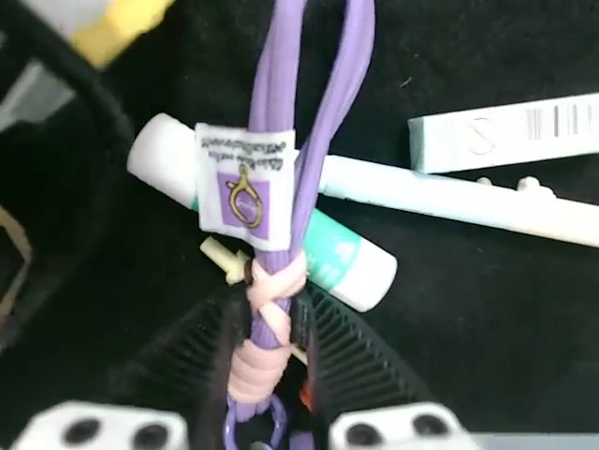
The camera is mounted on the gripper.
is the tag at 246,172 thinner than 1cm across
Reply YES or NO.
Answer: NO
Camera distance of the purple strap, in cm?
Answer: Maybe 10.0cm.
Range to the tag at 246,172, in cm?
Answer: Estimated at 10.7cm.
